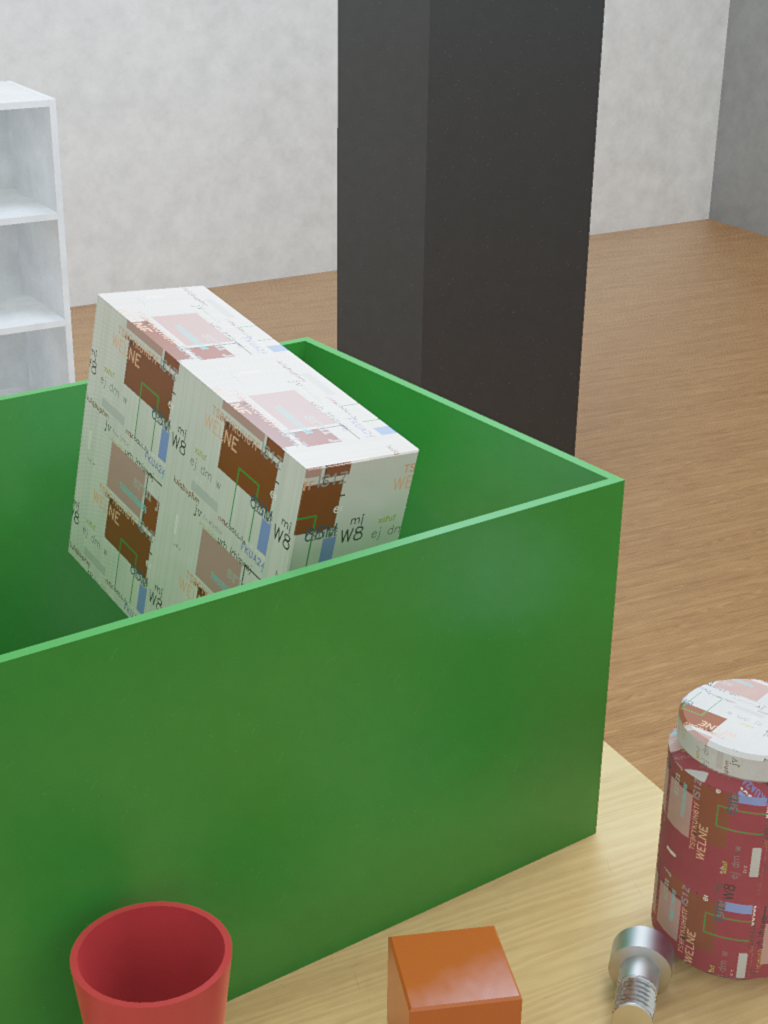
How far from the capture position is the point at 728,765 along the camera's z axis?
72.9 cm

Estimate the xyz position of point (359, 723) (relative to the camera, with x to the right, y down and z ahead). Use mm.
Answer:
(-12, 102, 746)

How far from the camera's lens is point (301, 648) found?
0.708 metres

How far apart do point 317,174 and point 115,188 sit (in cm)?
65.9

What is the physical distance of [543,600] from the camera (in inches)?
31.30

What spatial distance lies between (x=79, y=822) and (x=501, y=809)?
0.257 meters

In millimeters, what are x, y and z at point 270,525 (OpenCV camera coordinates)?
(-55, 7, 746)

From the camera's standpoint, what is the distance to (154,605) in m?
0.851

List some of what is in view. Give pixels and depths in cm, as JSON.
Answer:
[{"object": "bolt", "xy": [639, 973], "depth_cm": 74.2}]

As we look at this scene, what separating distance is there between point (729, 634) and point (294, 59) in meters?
2.595

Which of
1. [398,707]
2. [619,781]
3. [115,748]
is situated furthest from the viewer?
[619,781]

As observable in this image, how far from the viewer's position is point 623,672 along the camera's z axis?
2.547 metres

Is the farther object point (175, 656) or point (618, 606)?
point (618, 606)

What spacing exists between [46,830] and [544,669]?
0.282 m

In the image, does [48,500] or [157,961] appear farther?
[48,500]

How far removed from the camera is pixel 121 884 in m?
0.691

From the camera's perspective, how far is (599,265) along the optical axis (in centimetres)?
499.6

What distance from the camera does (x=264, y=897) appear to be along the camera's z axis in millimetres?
747
